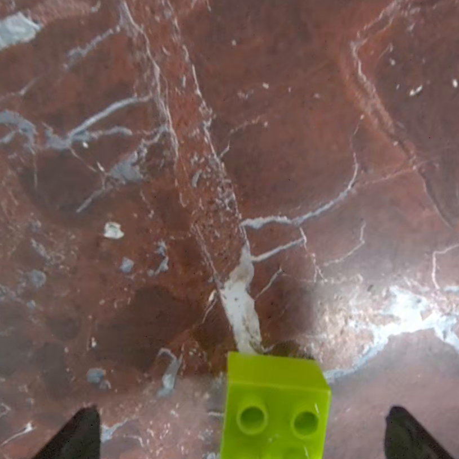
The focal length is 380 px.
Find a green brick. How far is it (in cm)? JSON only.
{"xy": [279, 389], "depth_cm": 11.3}
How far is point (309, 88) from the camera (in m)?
0.125
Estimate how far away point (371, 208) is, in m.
0.130
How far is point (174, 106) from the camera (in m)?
0.123
